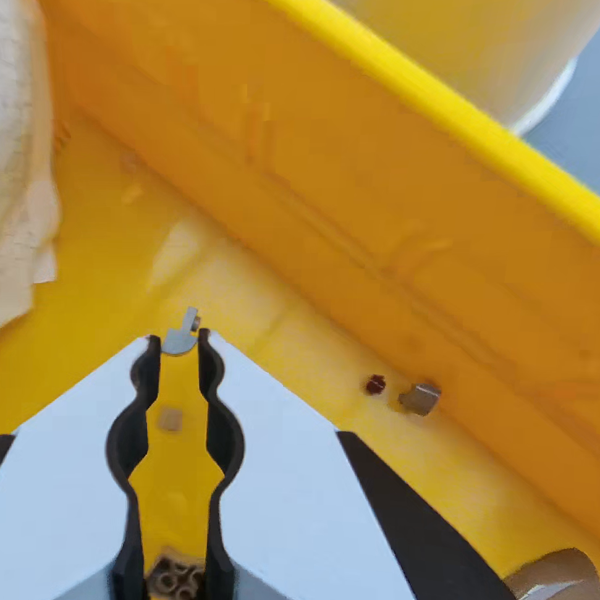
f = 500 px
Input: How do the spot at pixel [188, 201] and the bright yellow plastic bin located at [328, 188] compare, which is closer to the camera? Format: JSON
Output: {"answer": "bright yellow plastic bin located at [328, 188]"}
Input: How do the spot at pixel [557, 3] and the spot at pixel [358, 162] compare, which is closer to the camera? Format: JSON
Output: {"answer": "spot at pixel [358, 162]"}
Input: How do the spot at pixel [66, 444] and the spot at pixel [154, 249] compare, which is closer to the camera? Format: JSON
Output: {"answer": "spot at pixel [66, 444]"}
